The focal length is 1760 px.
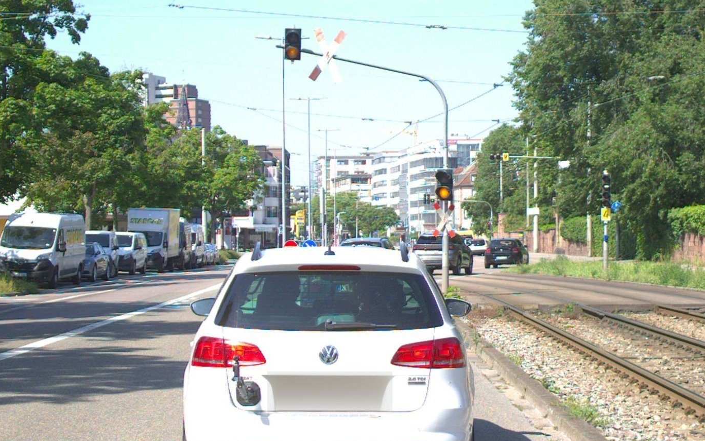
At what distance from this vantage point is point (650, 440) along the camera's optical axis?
13.0m

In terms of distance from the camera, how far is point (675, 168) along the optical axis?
78908mm

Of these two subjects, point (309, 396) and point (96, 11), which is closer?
point (309, 396)

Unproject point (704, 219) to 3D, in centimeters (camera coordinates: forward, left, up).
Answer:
(7440, -1487, 6)

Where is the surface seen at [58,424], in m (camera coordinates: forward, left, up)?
(14.08, 2.34, -1.61)

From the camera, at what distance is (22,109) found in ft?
195

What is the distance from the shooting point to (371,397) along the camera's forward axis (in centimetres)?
962

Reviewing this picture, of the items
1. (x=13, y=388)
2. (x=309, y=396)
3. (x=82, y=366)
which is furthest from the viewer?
(x=82, y=366)

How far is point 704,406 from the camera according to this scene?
50.9 ft

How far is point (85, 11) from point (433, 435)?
5815 cm

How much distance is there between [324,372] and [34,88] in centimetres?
5574

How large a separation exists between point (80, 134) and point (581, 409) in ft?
182

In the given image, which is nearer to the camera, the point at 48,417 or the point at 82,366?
the point at 48,417

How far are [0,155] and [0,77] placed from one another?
3.20m

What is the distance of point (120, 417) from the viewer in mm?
14787

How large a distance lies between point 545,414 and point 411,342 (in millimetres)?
5917

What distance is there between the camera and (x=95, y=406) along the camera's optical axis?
1558 centimetres

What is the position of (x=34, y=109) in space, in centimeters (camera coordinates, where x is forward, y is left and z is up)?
(5958, 1069, 368)

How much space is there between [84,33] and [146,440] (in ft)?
171

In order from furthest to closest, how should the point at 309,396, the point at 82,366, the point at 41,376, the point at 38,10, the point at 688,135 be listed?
the point at 688,135 → the point at 38,10 → the point at 82,366 → the point at 41,376 → the point at 309,396

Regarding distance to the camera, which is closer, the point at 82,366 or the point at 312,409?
the point at 312,409

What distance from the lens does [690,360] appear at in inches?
863

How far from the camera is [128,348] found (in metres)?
23.4
